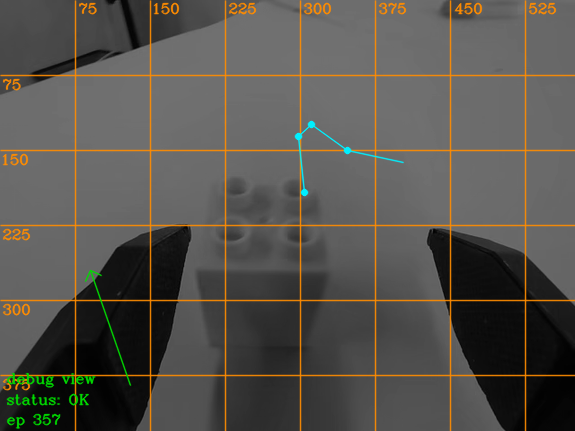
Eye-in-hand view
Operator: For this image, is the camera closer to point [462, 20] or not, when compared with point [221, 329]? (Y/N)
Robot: N
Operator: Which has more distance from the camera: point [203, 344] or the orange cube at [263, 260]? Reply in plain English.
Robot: Point [203, 344] is more distant.
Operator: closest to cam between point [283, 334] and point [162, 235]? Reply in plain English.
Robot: The nearer one is point [162, 235].
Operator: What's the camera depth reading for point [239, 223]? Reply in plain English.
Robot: I'd estimate 9.0 cm.
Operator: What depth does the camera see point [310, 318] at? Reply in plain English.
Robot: 9.7 cm or so.
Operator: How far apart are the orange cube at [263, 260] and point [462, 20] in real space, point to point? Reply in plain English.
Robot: Approximately 41.1 cm.
